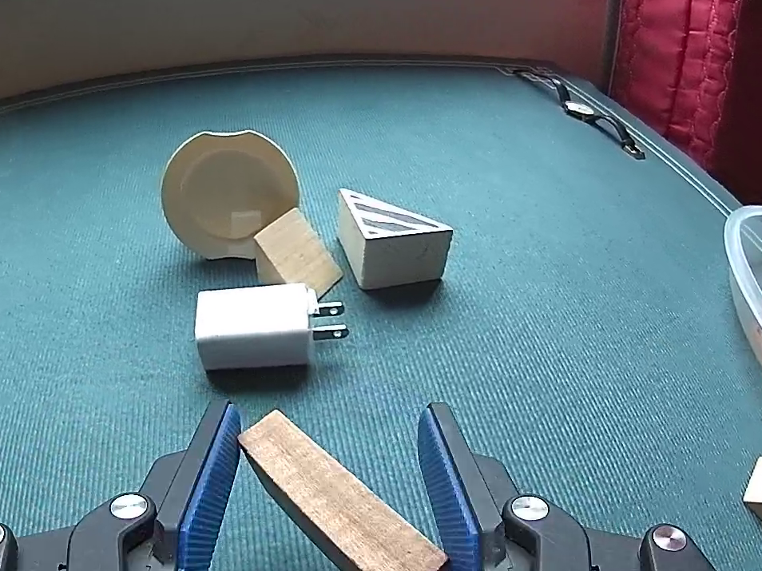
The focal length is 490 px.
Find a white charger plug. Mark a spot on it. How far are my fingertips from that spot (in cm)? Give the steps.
Where the fingertips would meet: pixel (323, 412), depth ≈ 13.1 cm
White charger plug: pixel (260, 325), depth ≈ 18.1 cm
Forward = object depth - fingertip depth = 18.1 - 13.1 = 5.0 cm
Right of the fingertips ≈ -2.3 cm
Down from the fingertips ≈ -2.0 cm
Total distance = sqrt(forward^2 + right^2 + down^2) = sqrt(5.0^2 + (-2.3)^2 + (-2.0)^2) = 5.9 cm
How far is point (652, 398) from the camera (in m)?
0.181
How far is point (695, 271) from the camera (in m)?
0.246
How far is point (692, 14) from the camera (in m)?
0.328
